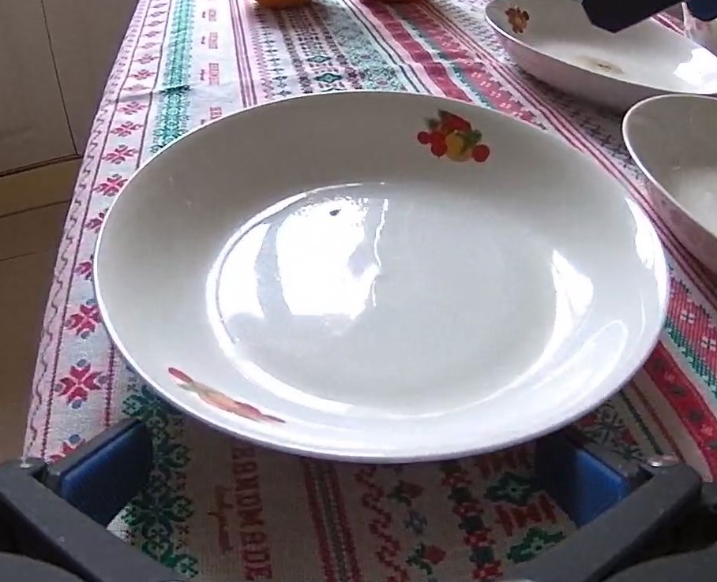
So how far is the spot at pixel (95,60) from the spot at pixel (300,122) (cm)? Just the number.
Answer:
100.4
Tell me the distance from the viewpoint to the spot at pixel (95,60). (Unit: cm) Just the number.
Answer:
102.3
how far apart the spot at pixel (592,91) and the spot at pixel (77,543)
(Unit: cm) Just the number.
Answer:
33.0
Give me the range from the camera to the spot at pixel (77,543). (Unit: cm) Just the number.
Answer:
6.8
